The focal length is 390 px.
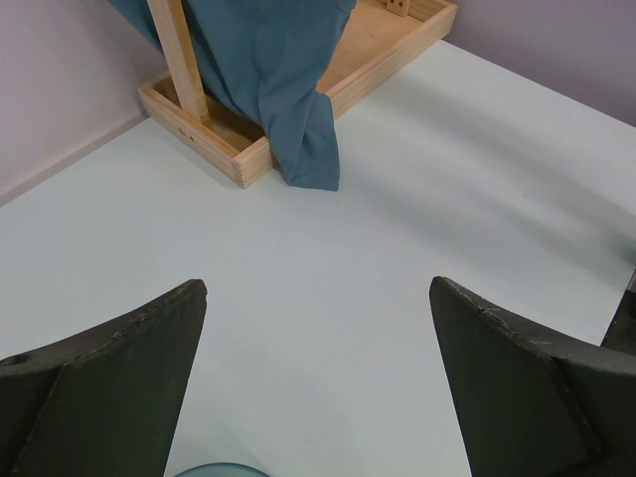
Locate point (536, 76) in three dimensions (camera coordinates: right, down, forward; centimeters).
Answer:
(42.1, -32.5, 75.4)

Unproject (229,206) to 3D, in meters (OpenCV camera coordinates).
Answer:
(-0.128, -0.049, 0.537)

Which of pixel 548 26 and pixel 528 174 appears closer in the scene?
pixel 528 174

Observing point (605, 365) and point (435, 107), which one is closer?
point (605, 365)

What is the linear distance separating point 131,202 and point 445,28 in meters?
0.683

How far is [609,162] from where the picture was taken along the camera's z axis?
0.605 m

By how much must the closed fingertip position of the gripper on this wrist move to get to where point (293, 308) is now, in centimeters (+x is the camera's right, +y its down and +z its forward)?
(-3.1, 6.1, 31.0)

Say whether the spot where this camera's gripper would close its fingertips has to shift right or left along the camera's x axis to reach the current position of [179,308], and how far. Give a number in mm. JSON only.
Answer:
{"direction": "left", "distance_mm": 43}

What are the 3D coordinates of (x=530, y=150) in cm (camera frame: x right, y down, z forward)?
(33.2, -14.5, 61.3)

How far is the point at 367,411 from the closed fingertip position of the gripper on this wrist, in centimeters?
30.1

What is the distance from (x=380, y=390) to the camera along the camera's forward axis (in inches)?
16.25

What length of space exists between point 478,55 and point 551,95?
0.628 feet

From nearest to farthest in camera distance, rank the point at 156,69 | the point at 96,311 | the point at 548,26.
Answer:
the point at 96,311, the point at 156,69, the point at 548,26

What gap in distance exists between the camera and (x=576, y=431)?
0.215 feet

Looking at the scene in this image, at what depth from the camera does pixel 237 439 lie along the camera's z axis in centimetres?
38.3

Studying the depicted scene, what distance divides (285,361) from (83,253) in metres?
0.295

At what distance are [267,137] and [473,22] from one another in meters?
0.535

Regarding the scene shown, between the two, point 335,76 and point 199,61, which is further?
point 335,76

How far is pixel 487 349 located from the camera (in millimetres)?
99

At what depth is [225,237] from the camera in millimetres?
509

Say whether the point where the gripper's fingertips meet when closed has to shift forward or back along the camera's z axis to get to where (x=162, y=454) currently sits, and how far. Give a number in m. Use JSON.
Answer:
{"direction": "back", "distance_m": 0.041}

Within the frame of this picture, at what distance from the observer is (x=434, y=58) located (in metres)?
0.740

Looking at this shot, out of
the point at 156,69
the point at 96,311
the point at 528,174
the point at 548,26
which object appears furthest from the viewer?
the point at 548,26

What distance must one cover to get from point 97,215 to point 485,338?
551 millimetres

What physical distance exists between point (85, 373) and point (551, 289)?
20.79 inches

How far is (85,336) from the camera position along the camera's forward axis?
0.299 feet

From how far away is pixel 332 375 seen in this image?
0.420m
